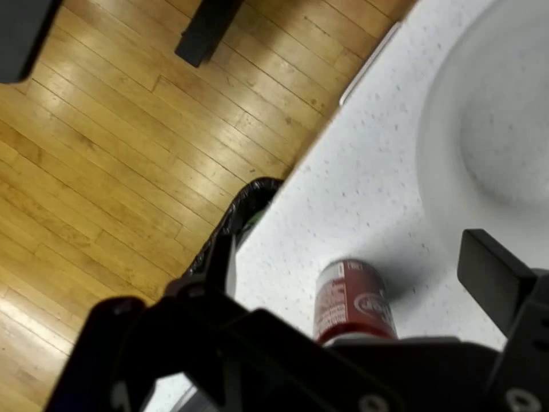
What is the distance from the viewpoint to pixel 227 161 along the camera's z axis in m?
1.216

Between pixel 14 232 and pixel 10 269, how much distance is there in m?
0.139

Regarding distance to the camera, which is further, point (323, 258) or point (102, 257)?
point (102, 257)

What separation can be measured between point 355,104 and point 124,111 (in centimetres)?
103.9

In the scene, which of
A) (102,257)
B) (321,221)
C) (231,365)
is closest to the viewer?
(231,365)

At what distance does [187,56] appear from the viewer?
1.069m

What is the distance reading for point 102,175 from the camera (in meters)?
1.268

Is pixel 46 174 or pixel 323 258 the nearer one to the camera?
pixel 323 258

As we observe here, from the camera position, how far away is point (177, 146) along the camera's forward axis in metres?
1.219

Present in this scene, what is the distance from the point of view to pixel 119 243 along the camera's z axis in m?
1.328

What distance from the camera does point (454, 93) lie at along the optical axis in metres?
0.283

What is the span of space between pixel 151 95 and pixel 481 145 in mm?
1042

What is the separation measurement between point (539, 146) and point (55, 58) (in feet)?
4.099

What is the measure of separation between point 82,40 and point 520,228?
1.203m

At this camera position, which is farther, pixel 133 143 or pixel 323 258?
pixel 133 143

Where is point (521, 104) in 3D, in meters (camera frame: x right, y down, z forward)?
(0.172, -0.071, 0.296)

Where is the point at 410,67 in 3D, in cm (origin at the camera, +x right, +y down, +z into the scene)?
(9.5, -9.7, 29.7)

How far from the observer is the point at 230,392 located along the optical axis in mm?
100

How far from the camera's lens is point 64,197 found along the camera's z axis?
51.23 inches

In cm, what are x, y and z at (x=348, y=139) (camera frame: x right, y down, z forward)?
(5.6, -5.0, 31.7)

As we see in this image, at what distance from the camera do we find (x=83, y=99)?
3.952 feet

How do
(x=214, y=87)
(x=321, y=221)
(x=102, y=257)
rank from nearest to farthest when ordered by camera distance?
1. (x=321, y=221)
2. (x=214, y=87)
3. (x=102, y=257)
